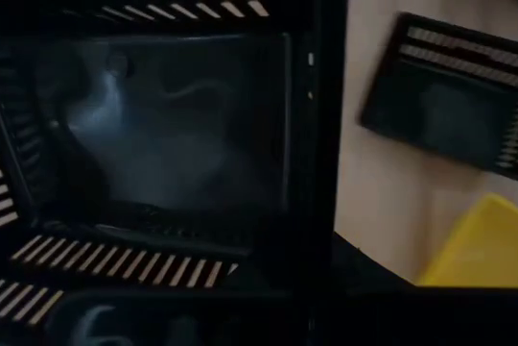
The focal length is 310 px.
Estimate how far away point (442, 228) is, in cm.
30.8
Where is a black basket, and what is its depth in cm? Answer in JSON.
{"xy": [468, 91], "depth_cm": 31.6}
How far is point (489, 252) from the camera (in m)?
0.299
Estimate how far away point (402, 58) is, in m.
0.325
